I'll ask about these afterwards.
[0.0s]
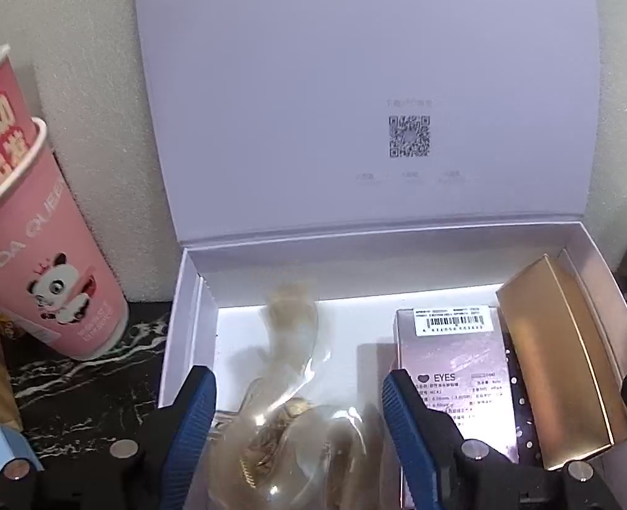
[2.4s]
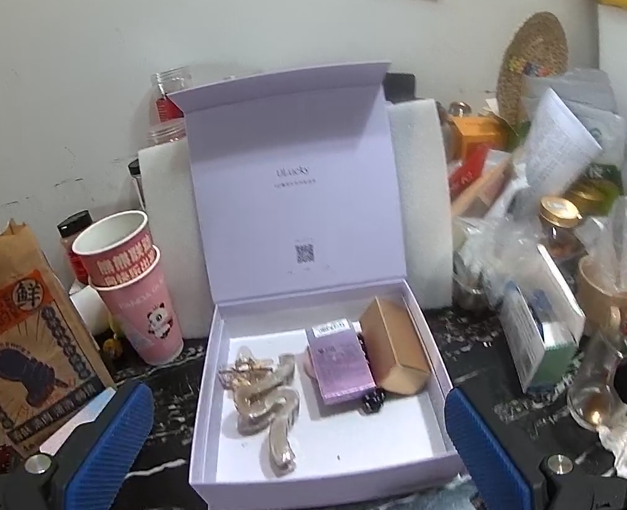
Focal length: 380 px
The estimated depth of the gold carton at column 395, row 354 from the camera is 340 mm.
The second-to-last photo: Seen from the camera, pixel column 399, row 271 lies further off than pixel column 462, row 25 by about 69 mm.
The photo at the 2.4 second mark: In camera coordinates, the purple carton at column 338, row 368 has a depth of 354 mm.
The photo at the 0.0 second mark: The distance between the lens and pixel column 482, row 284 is 218 mm.
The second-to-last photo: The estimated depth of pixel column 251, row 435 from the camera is 137 mm.
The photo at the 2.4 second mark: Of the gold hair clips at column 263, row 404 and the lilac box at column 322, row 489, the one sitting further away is the gold hair clips.
